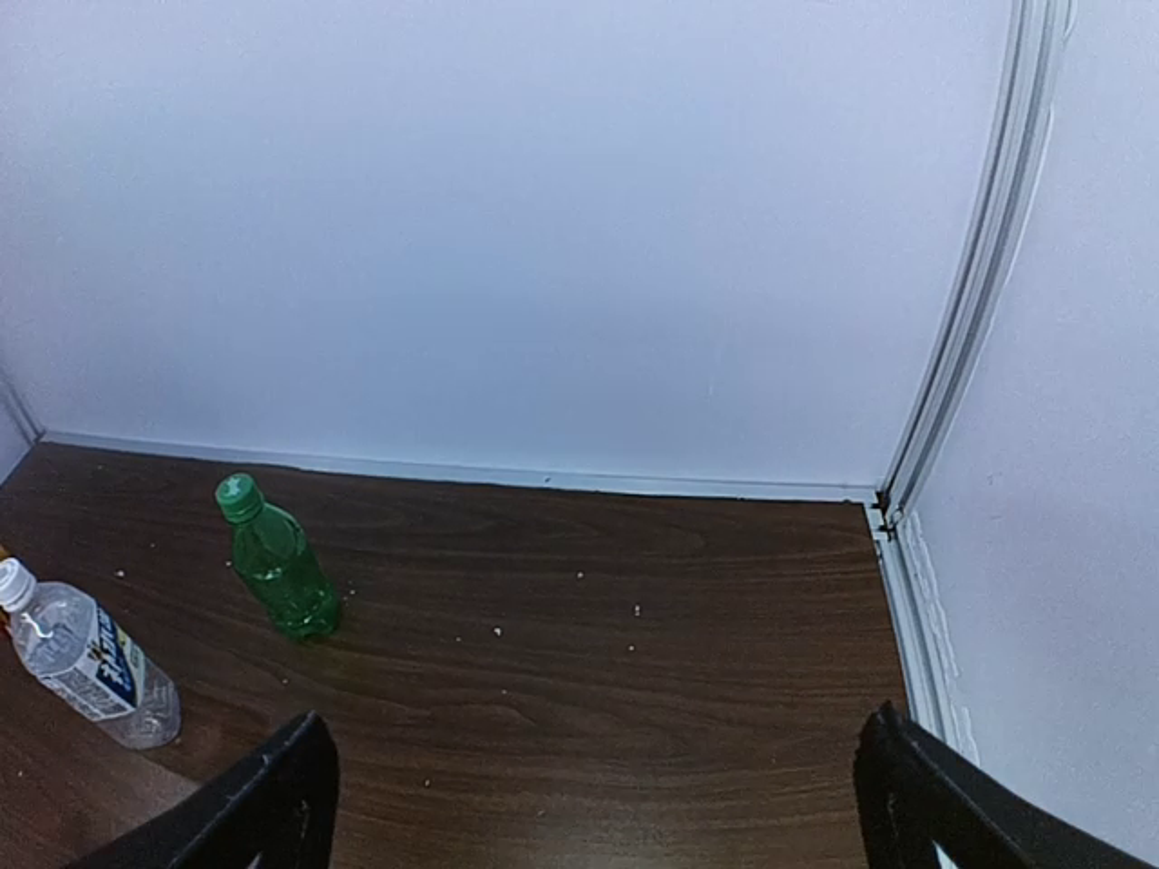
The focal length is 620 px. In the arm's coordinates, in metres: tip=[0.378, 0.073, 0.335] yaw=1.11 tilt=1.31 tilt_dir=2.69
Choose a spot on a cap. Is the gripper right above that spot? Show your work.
Cap: at (239, 496)
Spot straight below the gripper: below the picture
Error right in the picture ≈ -0.240 m
Error up in the picture ≈ 0.218 m
Picture right, in the arm's axes = (cos(yaw), sin(yaw)) = (cos(1.11), sin(1.11)) = (0.445, 0.896)
Picture up, in the arm's axes = (-sin(yaw), cos(yaw)) = (-0.896, 0.445)
Move = error right × picture right + error up × picture up = -0.240 × (0.445, 0.896) + 0.218 × (-0.896, 0.445) = (-0.302, -0.118) m
Goal = tip + move = (0.378, 0.073) + (-0.302, -0.118) = (0.076, -0.045) m
Length of the move = √((-0.302)² + (-0.118)²) = 0.324 m
Lined up (within 0.02 m)? 0.324 ≥ 0.02, so no
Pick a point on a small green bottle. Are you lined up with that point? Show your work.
Small green bottle: at (276, 562)
Spot straight below the gripper: below the picture
Error right in the picture ≈ -0.233 m
Error up in the picture ≈ 0.210 m
Picture right, in the arm's axes = (cos(yaw), sin(yaw)) = (cos(1.11), sin(1.11)) = (0.445, 0.896)
Picture up, in the arm's axes = (-sin(yaw), cos(yaw)) = (-0.896, 0.445)
Move = error right × picture right + error up × picture up = -0.233 × (0.445, 0.896) + 0.210 × (-0.896, 0.445) = (-0.292, -0.115) m
Goal = tip + move = (0.378, 0.073) + (-0.292, -0.115) = (0.086, -0.042) m
Length of the move = √((-0.292)² + (-0.115)²) = 0.314 m
Lined up (within 0.02 m)? 0.314 ≥ 0.02, so no
